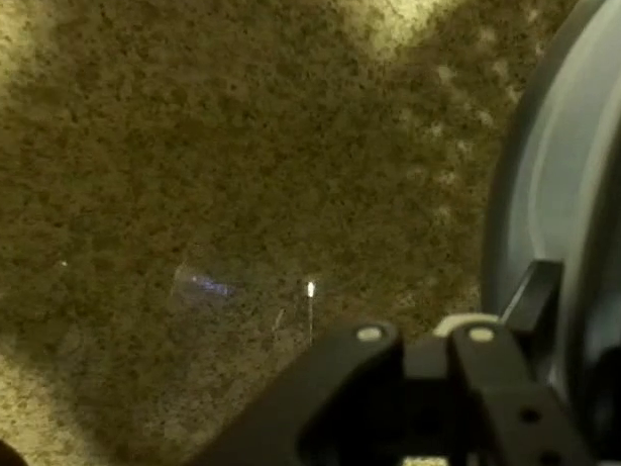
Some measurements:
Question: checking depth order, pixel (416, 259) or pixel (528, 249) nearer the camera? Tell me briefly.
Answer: The closer one is pixel (528, 249).

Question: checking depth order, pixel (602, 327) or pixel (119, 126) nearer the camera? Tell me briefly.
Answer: The closer one is pixel (602, 327).

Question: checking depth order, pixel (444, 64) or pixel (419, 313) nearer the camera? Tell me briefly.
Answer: The closer one is pixel (444, 64).

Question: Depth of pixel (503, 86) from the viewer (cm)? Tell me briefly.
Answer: About 37.7cm.

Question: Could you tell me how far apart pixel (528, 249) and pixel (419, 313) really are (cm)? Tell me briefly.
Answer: About 28.1cm apart.

